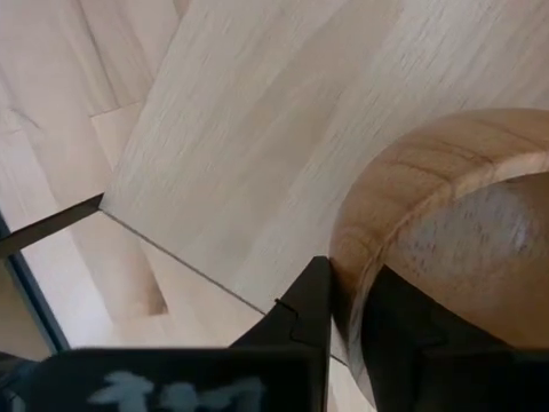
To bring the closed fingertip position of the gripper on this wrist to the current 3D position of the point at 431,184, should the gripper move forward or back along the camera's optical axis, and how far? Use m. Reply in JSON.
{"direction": "back", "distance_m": 0.033}

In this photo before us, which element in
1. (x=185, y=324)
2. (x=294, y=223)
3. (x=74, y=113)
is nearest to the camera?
(x=294, y=223)

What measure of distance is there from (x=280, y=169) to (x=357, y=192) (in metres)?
0.059

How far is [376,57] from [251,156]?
6.3cm

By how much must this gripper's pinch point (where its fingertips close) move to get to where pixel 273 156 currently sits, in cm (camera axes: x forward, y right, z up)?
(4.8, -2.0, 4.0)

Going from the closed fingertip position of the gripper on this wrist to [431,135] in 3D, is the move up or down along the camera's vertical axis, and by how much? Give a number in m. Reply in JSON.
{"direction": "up", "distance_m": 0.037}

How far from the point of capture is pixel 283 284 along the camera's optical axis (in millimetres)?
173

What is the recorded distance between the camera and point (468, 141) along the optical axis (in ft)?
0.259

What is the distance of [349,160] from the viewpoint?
14.8cm

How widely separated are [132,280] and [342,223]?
0.190 meters

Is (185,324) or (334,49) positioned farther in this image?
(185,324)

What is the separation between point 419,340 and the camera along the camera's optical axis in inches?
2.29

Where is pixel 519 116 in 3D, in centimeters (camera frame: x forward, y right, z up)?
(8.6, 6.1, 2.2)

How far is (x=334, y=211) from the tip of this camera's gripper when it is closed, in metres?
0.052

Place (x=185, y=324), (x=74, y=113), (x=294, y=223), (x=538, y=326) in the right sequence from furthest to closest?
(x=185, y=324) → (x=74, y=113) → (x=294, y=223) → (x=538, y=326)

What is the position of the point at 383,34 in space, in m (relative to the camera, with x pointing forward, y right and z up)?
(0.132, 0.040, 0.062)

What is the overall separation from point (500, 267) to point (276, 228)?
0.091m

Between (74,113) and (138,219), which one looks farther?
(74,113)

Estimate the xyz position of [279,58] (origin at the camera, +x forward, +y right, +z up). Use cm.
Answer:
(14.3, 0.2, 5.7)

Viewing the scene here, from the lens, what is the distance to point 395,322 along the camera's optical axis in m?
0.067

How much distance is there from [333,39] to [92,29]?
138 mm

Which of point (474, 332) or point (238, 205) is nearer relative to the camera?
point (474, 332)

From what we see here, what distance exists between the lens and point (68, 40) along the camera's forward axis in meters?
0.208

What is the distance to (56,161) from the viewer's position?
234 millimetres

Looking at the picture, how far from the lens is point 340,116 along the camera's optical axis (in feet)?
0.472

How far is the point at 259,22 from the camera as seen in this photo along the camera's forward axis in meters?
0.141

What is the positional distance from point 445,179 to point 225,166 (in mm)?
106
